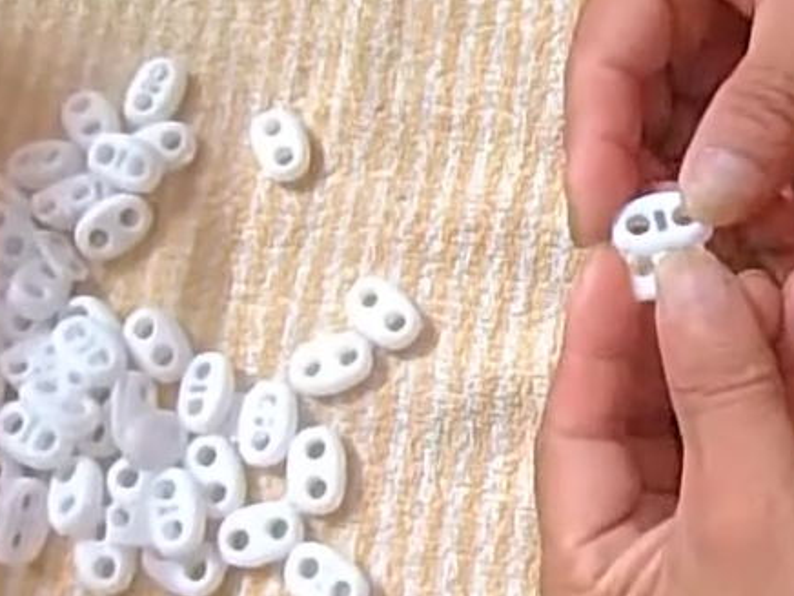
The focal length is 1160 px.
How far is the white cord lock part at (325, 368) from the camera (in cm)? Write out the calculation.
Edge pixels: (288, 363), (374, 363)
Real size ≈ 2.3 cm
Size in pixels = 374 − 288 = 86 px
Distance from the camera = focal length × real size / size in pixels = 1160 × 2.3 / 86 = 31.0 cm
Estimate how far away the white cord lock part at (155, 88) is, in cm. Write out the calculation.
Edge pixels: (156, 56), (156, 122)
Real size ≈ 1.9 cm
Size in pixels = 122 − 56 = 66 px
Distance from the camera = focal length × real size / size in pixels = 1160 × 1.9 / 66 = 33.4 cm
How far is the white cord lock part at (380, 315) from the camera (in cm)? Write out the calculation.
Edge pixels: (352, 287), (417, 341)
Real size ≈ 2.3 cm
Size in pixels = √((417 − 352)² + (341 − 287)²) = 85 px
Distance from the camera = focal length × real size / size in pixels = 1160 × 2.3 / 85 = 31.4 cm
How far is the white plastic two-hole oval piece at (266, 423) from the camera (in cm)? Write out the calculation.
Edge pixels: (267, 379), (266, 469)
Real size ≈ 2.4 cm
Size in pixels = √((267 − 266)² + (469 − 379)²) = 90 px
Distance from the camera = focal length × real size / size in pixels = 1160 × 2.4 / 90 = 30.9 cm
